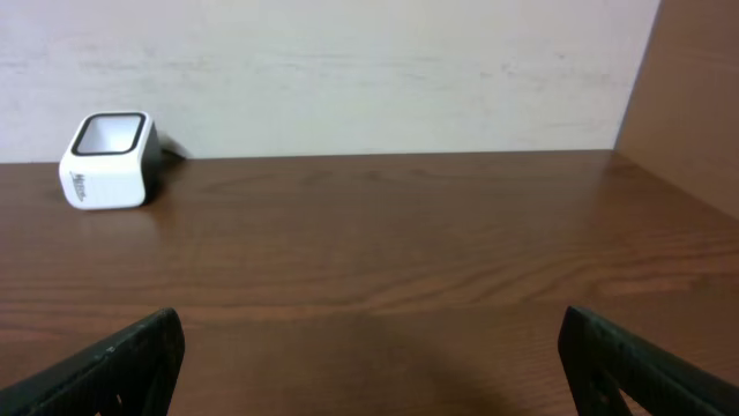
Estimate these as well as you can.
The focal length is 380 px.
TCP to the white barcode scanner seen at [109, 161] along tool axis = 33 centimeters
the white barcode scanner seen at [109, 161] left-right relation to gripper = Left
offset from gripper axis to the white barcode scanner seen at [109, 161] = Left by 29 centimeters, then down by 6 centimeters
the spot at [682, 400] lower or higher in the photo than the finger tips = Lower
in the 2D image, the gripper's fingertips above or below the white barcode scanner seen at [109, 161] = Below
